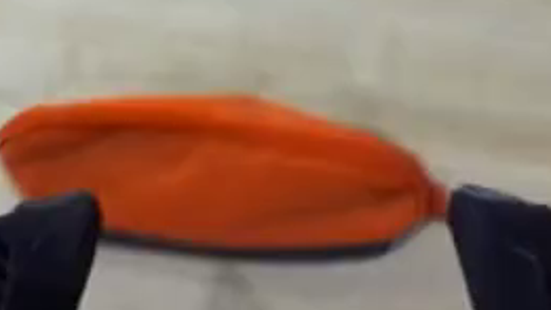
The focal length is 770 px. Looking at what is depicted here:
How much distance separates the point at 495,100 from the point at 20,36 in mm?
312

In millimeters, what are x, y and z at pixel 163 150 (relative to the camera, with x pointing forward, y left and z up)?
(385, 56, 2)

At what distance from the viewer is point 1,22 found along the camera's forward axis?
1.701ft

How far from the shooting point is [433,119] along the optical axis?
48.1 centimetres

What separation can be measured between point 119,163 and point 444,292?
0.637 ft

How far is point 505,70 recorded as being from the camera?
49.5cm

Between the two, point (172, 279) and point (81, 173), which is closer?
point (81, 173)

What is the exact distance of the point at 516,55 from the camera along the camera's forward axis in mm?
499

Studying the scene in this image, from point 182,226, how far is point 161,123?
0.06 m

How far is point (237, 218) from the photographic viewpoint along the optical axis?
40.0 cm

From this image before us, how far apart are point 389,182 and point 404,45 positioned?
147mm

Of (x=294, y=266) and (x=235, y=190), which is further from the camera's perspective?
(x=294, y=266)

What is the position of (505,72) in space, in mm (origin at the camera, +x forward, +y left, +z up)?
(494, -147, 53)

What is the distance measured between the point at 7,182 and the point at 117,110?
130 mm

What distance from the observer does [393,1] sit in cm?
51.9

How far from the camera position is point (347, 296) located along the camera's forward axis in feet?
1.43

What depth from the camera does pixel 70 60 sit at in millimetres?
504

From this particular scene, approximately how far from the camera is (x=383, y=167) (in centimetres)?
38.3

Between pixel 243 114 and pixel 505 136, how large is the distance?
0.602 feet

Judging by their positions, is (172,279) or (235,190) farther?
(172,279)

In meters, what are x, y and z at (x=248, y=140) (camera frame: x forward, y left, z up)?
(0.376, 0.013, 0.007)
